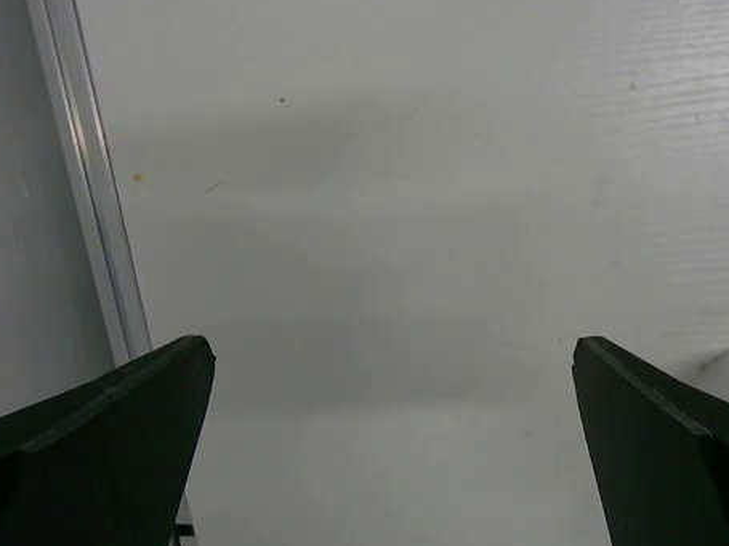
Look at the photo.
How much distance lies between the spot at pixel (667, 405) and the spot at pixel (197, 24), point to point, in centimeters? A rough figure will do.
26 centimeters
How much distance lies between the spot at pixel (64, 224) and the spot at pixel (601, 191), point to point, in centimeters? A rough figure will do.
27 centimeters
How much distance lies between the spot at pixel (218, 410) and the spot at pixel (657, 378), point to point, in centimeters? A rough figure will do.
26 centimeters
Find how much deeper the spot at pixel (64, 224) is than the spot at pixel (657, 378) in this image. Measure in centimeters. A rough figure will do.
24 centimeters
